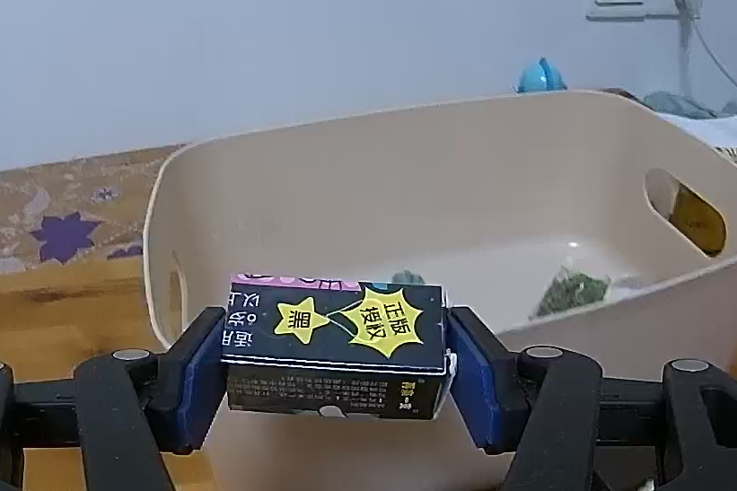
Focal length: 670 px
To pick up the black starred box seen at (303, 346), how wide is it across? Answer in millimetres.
30 millimetres
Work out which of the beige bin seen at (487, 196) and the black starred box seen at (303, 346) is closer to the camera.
the black starred box
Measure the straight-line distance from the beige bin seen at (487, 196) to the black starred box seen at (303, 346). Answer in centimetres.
32.5 centimetres
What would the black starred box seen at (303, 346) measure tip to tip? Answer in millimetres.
47 millimetres
